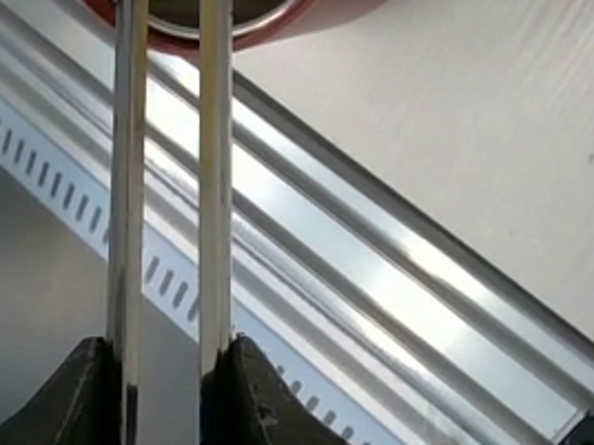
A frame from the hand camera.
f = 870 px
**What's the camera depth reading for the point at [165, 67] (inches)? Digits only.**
16.6

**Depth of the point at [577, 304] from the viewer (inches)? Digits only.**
13.8

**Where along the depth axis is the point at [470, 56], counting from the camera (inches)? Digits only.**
13.6

